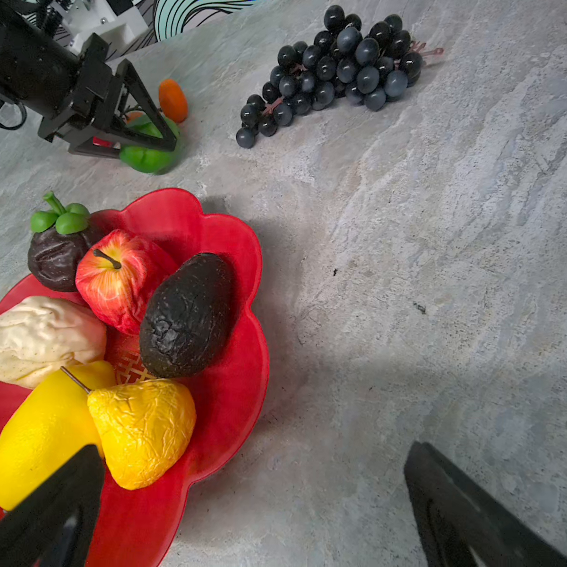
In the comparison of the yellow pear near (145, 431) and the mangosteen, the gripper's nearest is the yellow pear.
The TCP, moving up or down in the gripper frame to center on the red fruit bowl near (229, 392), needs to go 6.1 cm down.
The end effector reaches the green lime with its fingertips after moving 11.0 cm left, 4.2 cm up and 30.3 cm forward.
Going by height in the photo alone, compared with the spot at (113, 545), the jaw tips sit higher.
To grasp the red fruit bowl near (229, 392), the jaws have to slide left.
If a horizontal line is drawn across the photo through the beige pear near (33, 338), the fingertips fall below it.
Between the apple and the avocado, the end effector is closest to the avocado.
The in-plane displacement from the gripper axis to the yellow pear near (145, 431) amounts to 5.6 cm left and 5.7 cm down.
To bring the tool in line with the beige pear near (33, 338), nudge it left.
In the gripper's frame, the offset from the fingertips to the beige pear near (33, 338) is 15.0 cm left, 4.6 cm down and 11.9 cm forward.
